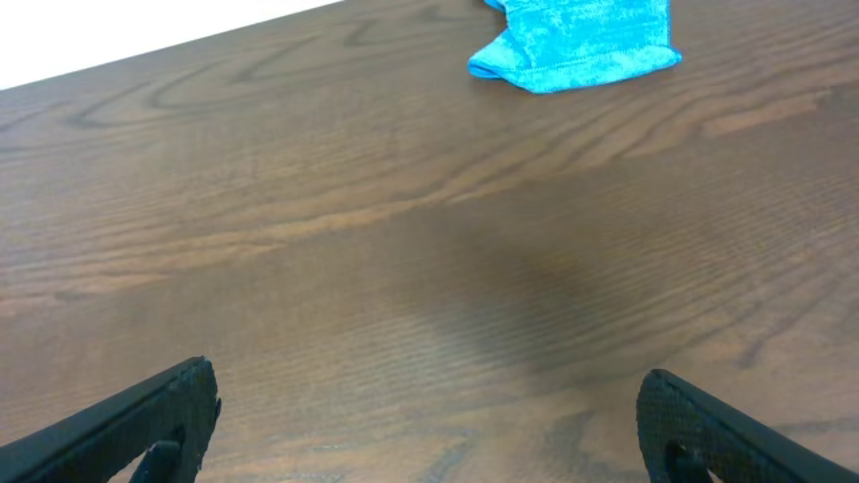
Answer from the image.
Tool tip moves 59 centimeters along its heading. Still short of the fabric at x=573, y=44 afterwards?
no

Relative to the gripper's current aim, how far over and up or down is the fabric?
right 14.0 centimeters and up 6.9 centimeters

